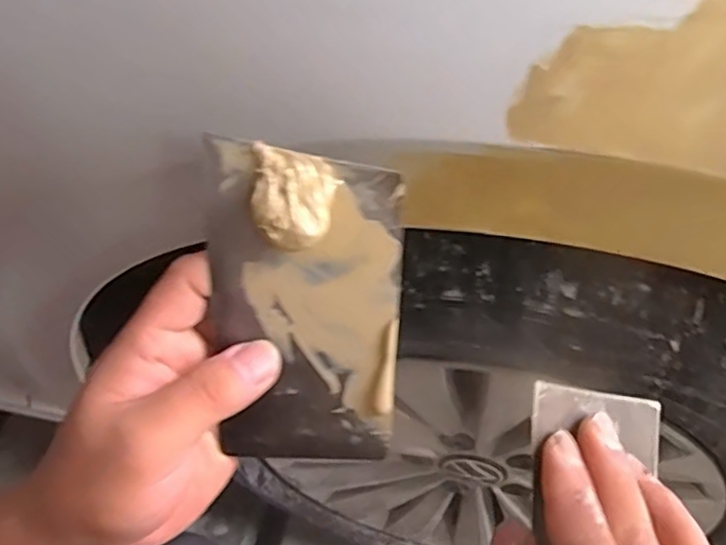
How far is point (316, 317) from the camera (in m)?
0.24
